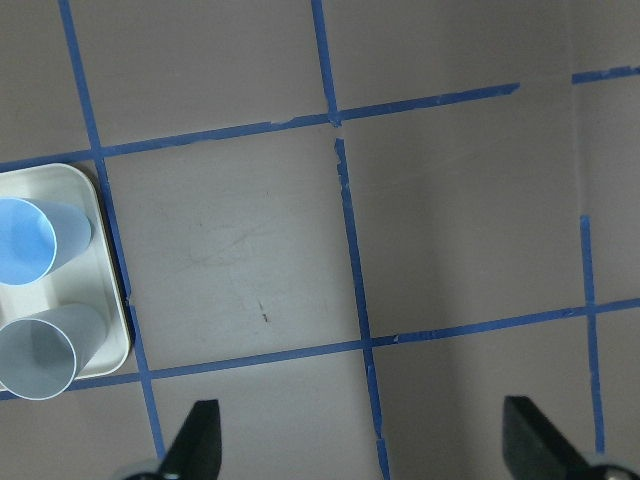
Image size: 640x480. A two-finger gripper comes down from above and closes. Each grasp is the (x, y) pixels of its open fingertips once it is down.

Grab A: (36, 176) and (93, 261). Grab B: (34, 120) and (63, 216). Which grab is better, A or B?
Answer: A

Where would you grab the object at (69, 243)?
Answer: [[45, 185], [77, 272]]

